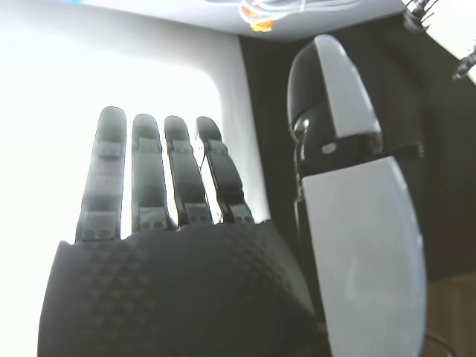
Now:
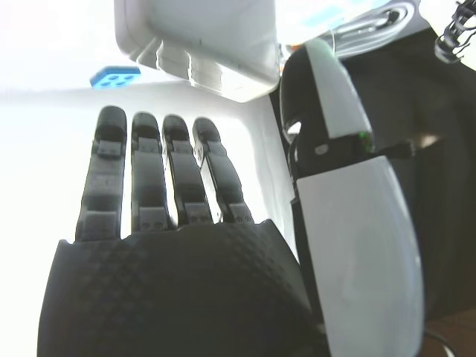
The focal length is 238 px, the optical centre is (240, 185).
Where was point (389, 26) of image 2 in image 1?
out of view
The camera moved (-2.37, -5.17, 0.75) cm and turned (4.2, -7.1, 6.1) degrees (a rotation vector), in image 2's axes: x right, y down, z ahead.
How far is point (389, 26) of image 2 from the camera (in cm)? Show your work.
Same point in image 1: out of view, so can't triangulate
Depth by eye: about 30.3 cm
